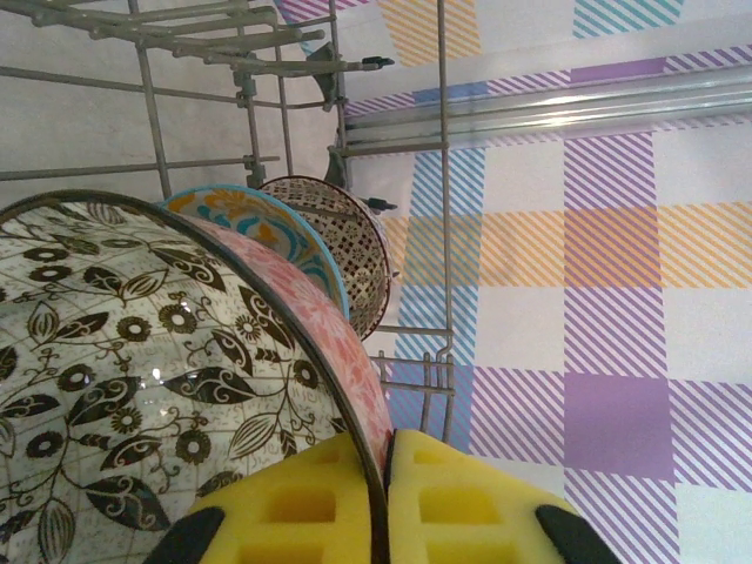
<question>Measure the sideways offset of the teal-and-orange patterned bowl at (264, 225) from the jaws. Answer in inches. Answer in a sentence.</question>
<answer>The left/right displacement of the teal-and-orange patterned bowl at (264, 225) relative to the tool tip is 2.1 inches to the left.</answer>
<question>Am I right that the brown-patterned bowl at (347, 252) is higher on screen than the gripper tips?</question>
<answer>Yes.</answer>
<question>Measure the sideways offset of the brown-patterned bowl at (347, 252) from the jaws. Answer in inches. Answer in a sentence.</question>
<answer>The left/right displacement of the brown-patterned bowl at (347, 252) relative to the tool tip is 0.6 inches to the left.</answer>
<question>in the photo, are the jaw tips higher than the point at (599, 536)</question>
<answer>Yes.</answer>
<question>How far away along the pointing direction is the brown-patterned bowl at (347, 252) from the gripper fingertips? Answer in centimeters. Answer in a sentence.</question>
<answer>Looking down the gripper's axis, the fingertips are behind the brown-patterned bowl at (347, 252) by 18.7 centimeters.</answer>
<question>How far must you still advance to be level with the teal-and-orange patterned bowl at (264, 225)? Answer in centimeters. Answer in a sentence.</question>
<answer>Along the gripper's pointing direction, the teal-and-orange patterned bowl at (264, 225) lies ahead of the fingertips by 15.0 centimeters.</answer>
